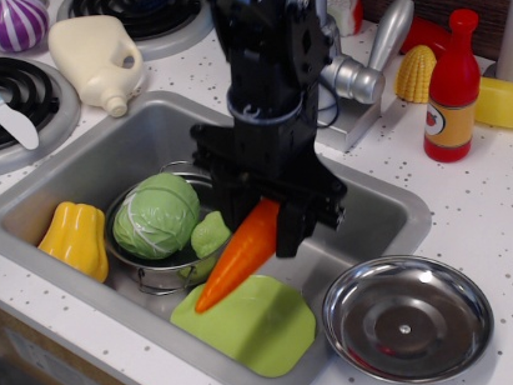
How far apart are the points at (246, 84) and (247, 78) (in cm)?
0.4
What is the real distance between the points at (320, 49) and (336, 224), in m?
0.102
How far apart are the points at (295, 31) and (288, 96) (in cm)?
5.0
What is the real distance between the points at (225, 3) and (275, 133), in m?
0.092
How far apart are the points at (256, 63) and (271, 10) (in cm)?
4.9
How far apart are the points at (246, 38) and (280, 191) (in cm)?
9.9
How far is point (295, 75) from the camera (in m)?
0.370
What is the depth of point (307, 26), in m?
0.357
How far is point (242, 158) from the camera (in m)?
0.425
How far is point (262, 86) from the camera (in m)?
0.378
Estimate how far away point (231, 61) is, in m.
0.377
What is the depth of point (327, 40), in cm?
38.9
